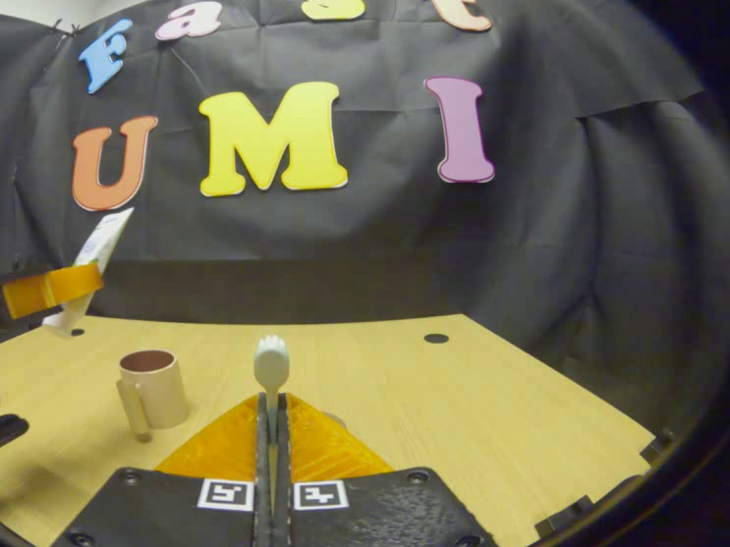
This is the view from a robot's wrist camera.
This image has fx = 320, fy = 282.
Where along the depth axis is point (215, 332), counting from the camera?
65.8 centimetres.
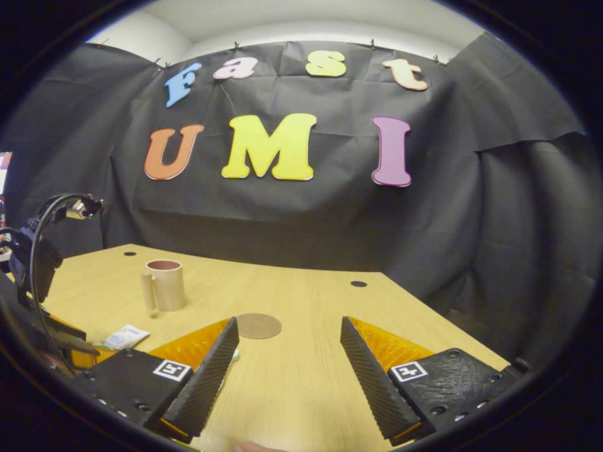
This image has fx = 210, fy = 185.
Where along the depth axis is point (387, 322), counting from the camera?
37.6 centimetres.
